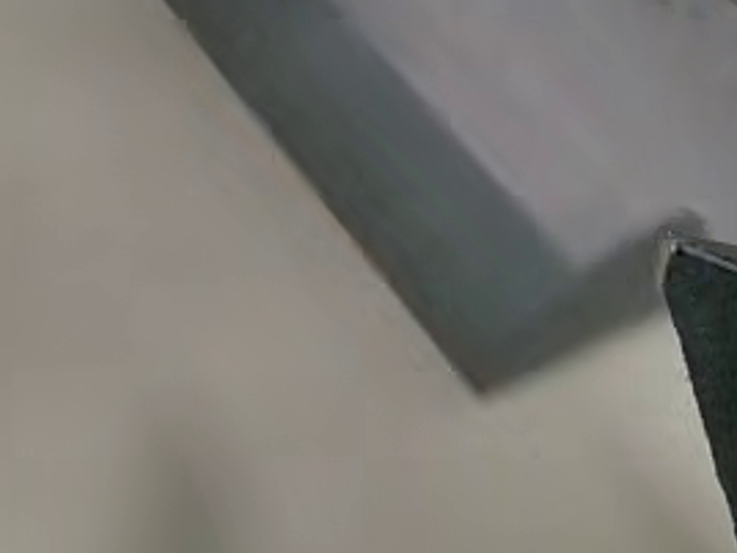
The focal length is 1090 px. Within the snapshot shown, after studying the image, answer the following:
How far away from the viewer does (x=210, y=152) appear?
0.786ft

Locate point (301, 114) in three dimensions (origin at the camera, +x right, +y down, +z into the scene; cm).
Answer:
(-1.5, -3.6, 24.1)

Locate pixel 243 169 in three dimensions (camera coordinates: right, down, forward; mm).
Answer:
(-28, -24, 239)

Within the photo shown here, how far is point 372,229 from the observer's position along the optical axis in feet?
0.76

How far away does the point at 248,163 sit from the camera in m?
0.24

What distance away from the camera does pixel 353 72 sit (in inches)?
8.93

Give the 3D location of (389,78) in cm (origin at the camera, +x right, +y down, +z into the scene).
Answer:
(0.4, -4.0, 22.0)

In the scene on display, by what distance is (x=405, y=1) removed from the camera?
30.0 centimetres

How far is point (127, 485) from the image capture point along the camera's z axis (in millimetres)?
174

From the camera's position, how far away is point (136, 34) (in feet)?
0.86

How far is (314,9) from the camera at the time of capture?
0.759 feet

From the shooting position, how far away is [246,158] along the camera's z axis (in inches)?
9.50
